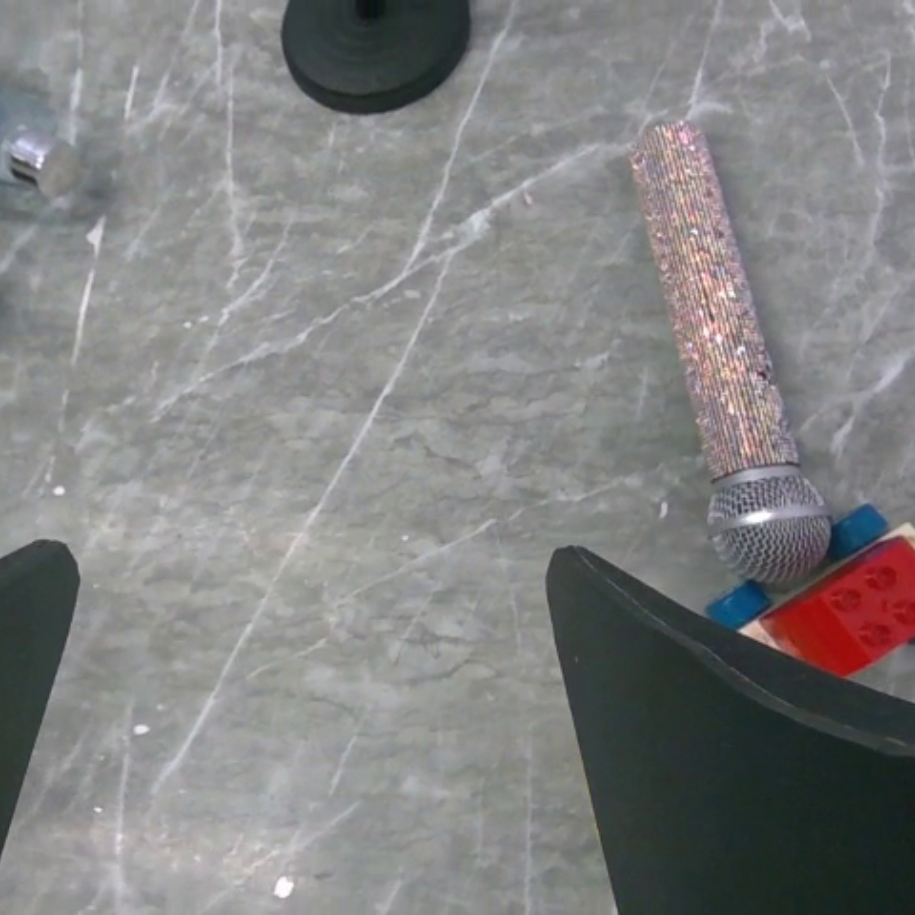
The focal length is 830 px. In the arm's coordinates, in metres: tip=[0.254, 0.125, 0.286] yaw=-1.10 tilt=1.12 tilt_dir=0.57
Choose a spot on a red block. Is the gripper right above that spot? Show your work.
Red block: pixel (879, 599)
Where the gripper would land: (441, 618)
Offset right in the image ≈ 0.179 m
Offset up in the image ≈ 0.004 m
Image right, in the arm's axes = (cos(yaw), sin(yaw)) = (cos(-1.10), sin(-1.10)) = (0.454, -0.891)
Image up, in the arm's axes = (-sin(yaw), cos(yaw)) = (0.891, 0.454)
Move = offset right * image right + offset up * image up = 0.179 * (0.454, -0.891) + 0.004 * (0.891, 0.454) = (0.085, -0.158) m
Target = tip + move = (0.254, 0.125) + (0.085, -0.158) = (0.339, -0.033) m
Length of the move = sqrt(0.085^2 + (-0.158)^2) = 0.179 m
Lined up (within 0.02 m)? 0.179 >= 0.02, so no
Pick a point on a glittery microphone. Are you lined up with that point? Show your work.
Glittery microphone: pixel (769, 509)
Where the gripper would land: (441, 618)
Offset right in the image ≈ 0.147 m
Offset up in the image ≈ 0.044 m
Image right, in the arm's axes = (cos(yaw), sin(yaw)) = (cos(-1.10), sin(-1.10)) = (0.454, -0.891)
Image up, in the arm's axes = (-sin(yaw), cos(yaw)) = (0.891, 0.454)
Move = offset right * image right + offset up * image up = 0.147 * (0.454, -0.891) + 0.044 * (0.891, 0.454) = (0.106, -0.111) m
Target = tip + move = (0.254, 0.125) + (0.106, -0.111) = (0.360, 0.014) m
Length of the move = sqrt(0.106^2 + (-0.111)^2) = 0.153 m
Lined up (within 0.02 m)? 0.153 >= 0.02, so no
